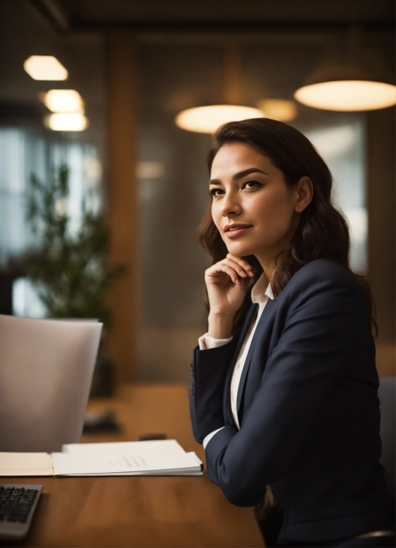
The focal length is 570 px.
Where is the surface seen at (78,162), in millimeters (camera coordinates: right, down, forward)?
(-1153, -1076, 5469)

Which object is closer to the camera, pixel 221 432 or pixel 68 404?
pixel 221 432

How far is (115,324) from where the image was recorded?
5535 millimetres

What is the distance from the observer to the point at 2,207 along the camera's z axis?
512 centimetres

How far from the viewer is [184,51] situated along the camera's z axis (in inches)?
214

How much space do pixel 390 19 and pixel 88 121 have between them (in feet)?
9.80

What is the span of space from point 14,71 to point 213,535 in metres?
5.12

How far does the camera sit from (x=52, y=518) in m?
1.11

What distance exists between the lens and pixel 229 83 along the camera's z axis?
5402mm

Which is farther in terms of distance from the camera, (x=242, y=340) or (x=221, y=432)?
(x=242, y=340)

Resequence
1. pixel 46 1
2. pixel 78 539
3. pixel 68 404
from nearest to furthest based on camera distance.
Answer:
1. pixel 78 539
2. pixel 68 404
3. pixel 46 1

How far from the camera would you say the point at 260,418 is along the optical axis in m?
1.18

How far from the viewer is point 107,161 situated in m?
5.48

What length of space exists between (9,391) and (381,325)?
428cm

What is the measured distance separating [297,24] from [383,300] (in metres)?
2.72

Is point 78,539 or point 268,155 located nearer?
point 78,539

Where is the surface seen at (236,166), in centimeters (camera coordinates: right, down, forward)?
(11, -29, 154)

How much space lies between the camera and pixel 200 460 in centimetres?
145

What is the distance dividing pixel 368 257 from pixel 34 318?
4.25 meters

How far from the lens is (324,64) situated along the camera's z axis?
4875 mm

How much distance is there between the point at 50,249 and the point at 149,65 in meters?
2.01

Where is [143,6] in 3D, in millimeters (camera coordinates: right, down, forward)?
(-486, -2402, 5109)

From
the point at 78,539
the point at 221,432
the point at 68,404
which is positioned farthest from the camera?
the point at 68,404
